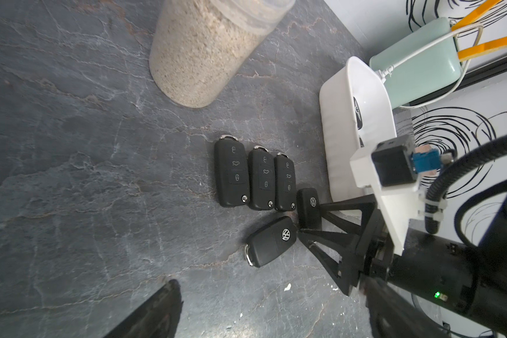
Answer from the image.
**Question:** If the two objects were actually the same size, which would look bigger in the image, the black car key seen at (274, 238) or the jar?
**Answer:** the jar

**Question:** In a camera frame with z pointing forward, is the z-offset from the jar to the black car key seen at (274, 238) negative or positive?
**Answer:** positive

